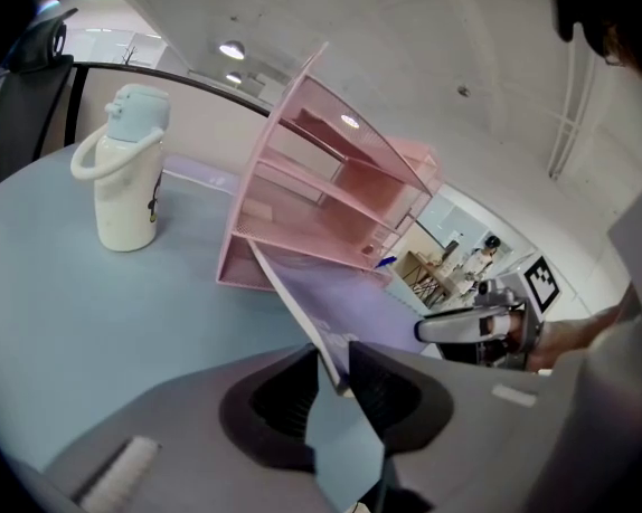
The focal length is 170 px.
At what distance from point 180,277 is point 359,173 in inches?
15.55

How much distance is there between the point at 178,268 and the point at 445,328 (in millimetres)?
318

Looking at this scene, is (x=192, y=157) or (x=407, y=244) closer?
(x=192, y=157)

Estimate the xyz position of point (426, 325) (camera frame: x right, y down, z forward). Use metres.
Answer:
(0.114, 0.075, 0.155)

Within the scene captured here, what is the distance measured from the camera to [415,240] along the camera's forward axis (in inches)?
62.01

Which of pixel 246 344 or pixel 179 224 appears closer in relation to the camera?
pixel 246 344

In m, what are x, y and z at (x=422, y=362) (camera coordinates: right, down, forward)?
(0.046, 0.049, 0.062)

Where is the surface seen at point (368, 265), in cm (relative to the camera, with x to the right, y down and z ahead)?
(8.7, 1.6, 29.8)

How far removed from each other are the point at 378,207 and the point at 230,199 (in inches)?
13.92

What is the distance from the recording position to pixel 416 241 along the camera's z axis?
1608mm

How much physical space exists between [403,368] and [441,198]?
5.69 m

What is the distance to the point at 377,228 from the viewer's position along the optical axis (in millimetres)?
318

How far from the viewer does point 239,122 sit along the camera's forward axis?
1.478ft

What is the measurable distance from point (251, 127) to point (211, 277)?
56.0 centimetres

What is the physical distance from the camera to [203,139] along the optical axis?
1.411ft

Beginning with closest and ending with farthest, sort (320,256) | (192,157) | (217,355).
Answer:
1. (217,355)
2. (320,256)
3. (192,157)

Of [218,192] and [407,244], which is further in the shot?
[407,244]

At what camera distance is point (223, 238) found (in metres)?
0.27

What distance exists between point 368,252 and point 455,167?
4.12 meters

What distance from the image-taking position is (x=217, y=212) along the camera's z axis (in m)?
0.32

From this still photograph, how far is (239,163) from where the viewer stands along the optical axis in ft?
1.77

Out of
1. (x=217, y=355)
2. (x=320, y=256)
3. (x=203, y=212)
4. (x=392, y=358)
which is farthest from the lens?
(x=203, y=212)

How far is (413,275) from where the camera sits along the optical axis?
1.67 m
